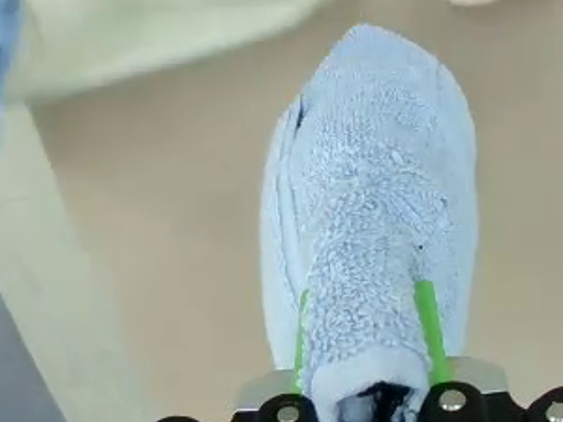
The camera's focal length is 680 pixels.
Q: I'd like the distance from the camera to the point at (475, 94). (Unit: centimetres) Tell me briefly.
A: Somewhere near 46 centimetres.
Q: I wonder if the point at (393, 287) is further away from the camera than the point at (45, 413).
A: No.
Q: In this image, which is closer: the point at (385, 68) or the point at (316, 47)? Answer in a sentence.
A: The point at (385, 68) is nearer the lens.
Q: I want to know how far the point at (560, 209) is from the camera. (Unit: centimetres) Tell me briefly.
A: 48 centimetres from the camera.
